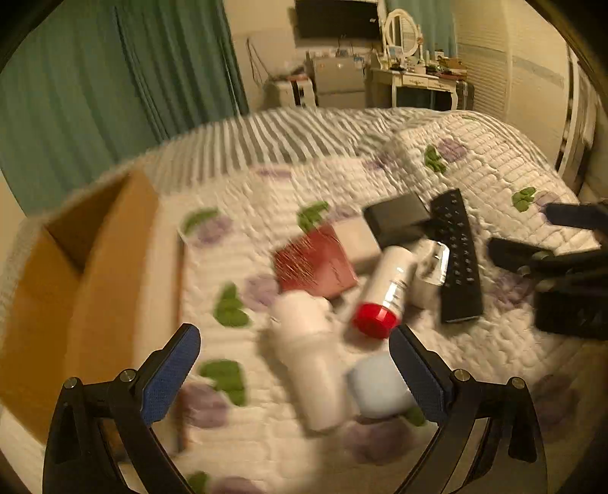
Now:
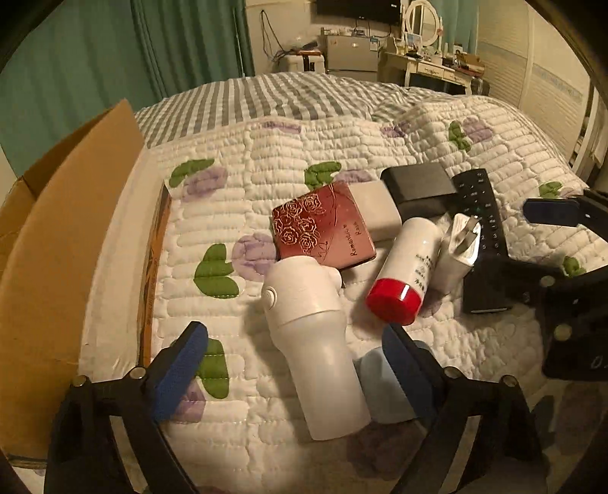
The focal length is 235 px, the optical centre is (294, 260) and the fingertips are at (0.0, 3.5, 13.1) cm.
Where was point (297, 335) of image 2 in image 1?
[297, 353]
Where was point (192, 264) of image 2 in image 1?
[210, 301]
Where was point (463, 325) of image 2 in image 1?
[441, 333]
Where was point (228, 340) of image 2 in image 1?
[244, 360]
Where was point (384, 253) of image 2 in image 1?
[366, 280]
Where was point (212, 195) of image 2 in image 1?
[220, 242]
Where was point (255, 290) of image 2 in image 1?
[263, 319]
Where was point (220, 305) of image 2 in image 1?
[236, 333]
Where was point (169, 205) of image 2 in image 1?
[185, 252]
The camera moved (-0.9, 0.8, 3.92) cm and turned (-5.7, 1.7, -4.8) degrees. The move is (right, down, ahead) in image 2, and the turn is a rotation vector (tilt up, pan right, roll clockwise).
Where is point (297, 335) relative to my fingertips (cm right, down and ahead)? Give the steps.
Match in image 1: (297, 353)
Lens distortion: small
With the camera's turn undone = (297, 353) rotated by (5.7, -1.7, 4.8) degrees = (283, 327)
Disparity in x = 283 - 297 = -14 px
Pixels from centre = 283 - 294 = -11 px
Depth = (focal length * move right - pixels from centre * move ahead) / disparity = (235 * (-0.9) - (-11) * 3.92) / (-14) = (-211.5 - (-43.12)) / (-14) = -168.38 / (-14) = 12.0 cm
Right of the camera = (x - centre x) * depth / focal length = (297 - 294) * 12.0 / 235 = 0.2 cm
Down from the camera = (y - centre y) * depth / focal length = (335 - 260) * 12.0 / 235 = 3.8 cm
From the fingertips = (right, down, depth) - fingertips = (0.2, 3.8, 12.0) - (0.0, 3.5, 13.1) = (0.2, 0.3, -1.1) cm
Between the fingers? yes
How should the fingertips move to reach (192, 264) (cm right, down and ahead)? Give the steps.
Match in image 1: (210, 301)
Lens distortion: small
With the camera's turn undone = (210, 301) rotated by (5.7, -1.7, 4.8) degrees = (201, 270)
Disparity in x = 201 - 192 = 9 px, too small to triangulate
Depth ≈ 16.8 cm
Right of the camera ≈ -7.8 cm
Down from the camera ≈ 0.3 cm
From the fingertips = (right, down, depth) - fingertips = (-7.8, 0.3, 16.8) - (0.0, 3.5, 13.1) = (-7.8, -3.2, 3.7) cm
Between the fingers? no
